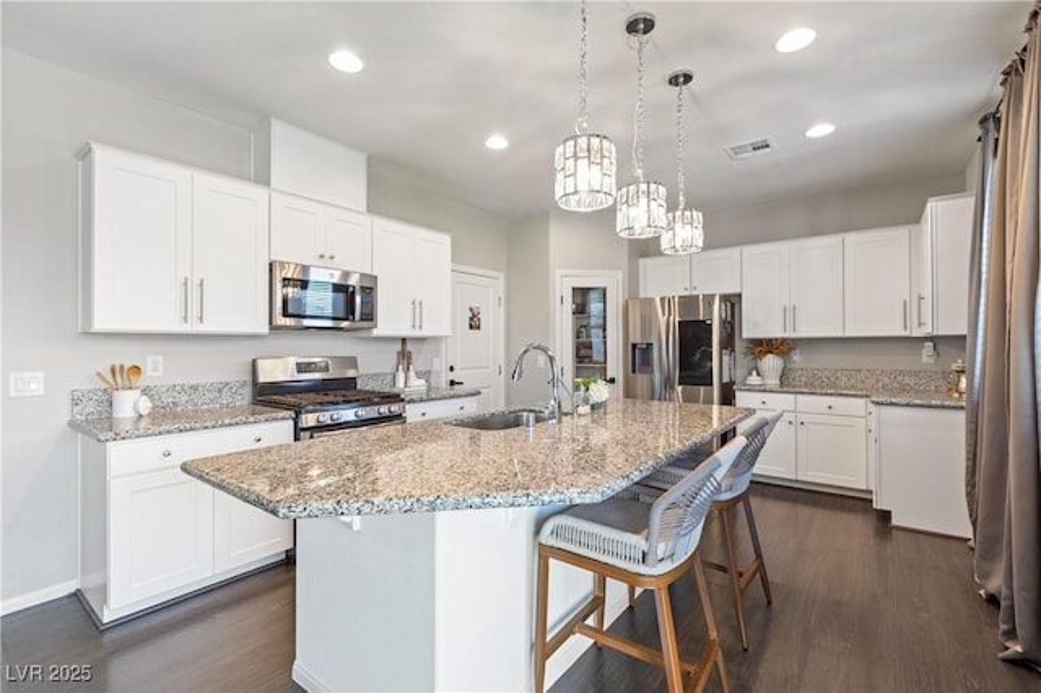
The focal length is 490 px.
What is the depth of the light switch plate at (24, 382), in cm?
245.5
